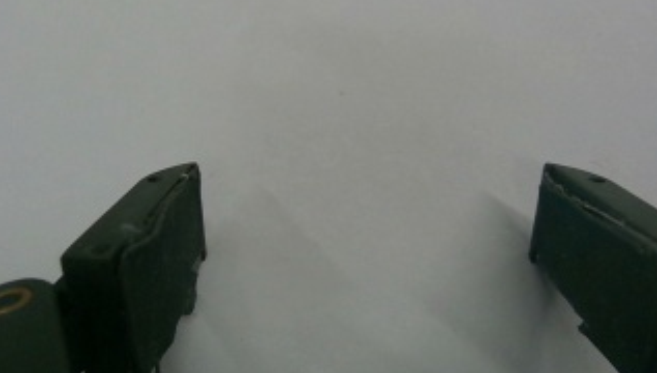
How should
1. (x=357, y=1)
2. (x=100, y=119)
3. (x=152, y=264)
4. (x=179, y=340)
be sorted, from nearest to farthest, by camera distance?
(x=152, y=264)
(x=179, y=340)
(x=100, y=119)
(x=357, y=1)

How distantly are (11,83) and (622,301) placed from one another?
0.502 feet

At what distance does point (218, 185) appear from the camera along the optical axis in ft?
0.367

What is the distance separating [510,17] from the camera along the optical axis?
0.138 metres

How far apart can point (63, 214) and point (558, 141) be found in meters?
0.127

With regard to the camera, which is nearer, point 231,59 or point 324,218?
point 324,218

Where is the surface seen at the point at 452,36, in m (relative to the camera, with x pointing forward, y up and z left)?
(0.134, 0.046, -0.038)

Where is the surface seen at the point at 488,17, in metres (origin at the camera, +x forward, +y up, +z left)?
(0.138, 0.053, -0.050)

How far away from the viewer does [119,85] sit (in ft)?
0.411

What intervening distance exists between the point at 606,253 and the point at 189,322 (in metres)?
0.080

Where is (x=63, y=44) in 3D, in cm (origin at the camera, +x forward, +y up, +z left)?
(13.2, 4.3, 7.9)

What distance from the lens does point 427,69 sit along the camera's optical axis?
5.06 inches

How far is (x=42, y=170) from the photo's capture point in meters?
0.113

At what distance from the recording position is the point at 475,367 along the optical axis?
0.310 feet

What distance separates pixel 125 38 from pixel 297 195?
7.5 cm

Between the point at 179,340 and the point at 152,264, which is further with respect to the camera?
the point at 179,340

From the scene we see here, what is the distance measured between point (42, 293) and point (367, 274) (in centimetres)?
6.3

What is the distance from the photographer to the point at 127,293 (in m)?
0.063

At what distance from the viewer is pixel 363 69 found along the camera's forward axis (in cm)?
12.8

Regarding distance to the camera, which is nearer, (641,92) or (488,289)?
(488,289)

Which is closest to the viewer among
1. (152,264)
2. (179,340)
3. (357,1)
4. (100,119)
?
(152,264)

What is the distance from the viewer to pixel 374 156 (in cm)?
11.6
